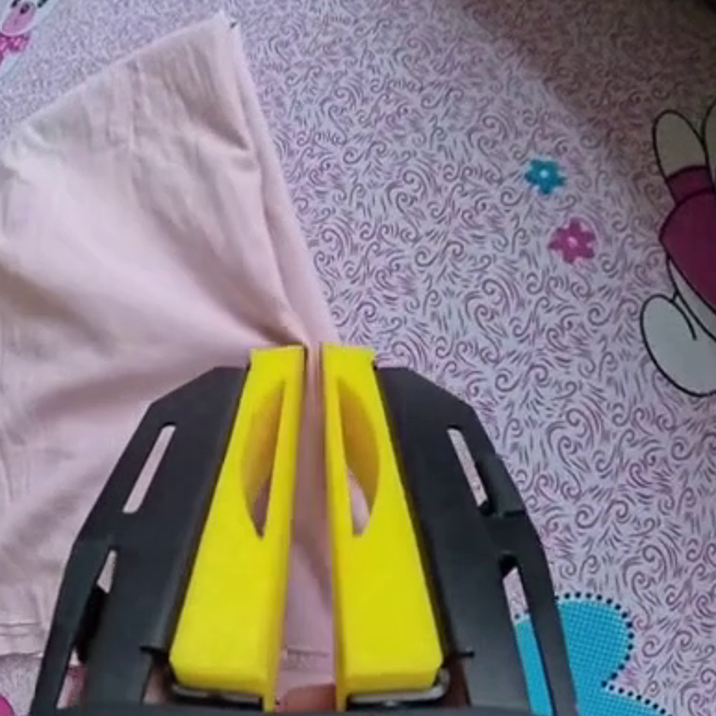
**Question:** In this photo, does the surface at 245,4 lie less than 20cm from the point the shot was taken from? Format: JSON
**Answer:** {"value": false}

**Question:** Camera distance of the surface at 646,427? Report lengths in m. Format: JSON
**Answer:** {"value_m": 0.162}

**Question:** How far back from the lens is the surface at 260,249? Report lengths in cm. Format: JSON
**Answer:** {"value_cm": 19.3}

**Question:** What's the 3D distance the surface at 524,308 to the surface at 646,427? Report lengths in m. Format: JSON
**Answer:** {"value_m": 0.058}

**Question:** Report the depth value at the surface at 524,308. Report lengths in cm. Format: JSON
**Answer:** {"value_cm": 17.9}

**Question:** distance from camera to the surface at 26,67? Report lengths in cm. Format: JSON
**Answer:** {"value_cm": 28.8}

